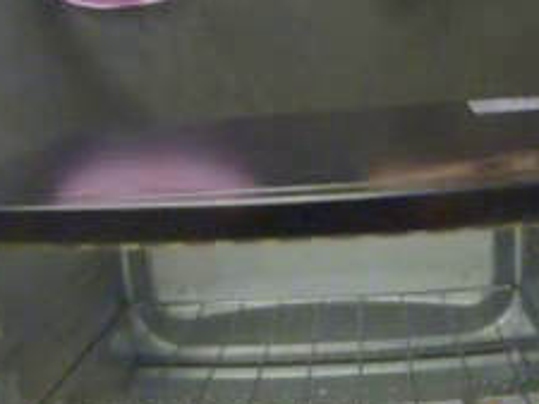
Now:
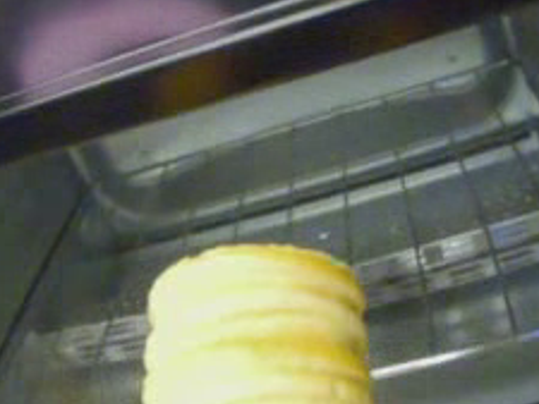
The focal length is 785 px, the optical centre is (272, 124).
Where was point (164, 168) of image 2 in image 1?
[199, 307]
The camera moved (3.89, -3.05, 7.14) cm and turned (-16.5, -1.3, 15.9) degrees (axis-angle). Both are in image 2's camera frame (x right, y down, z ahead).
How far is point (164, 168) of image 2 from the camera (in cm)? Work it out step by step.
In image 1: (199, 307)
Lens distortion: too large to triangulate
Depth ≈ 42.6 cm
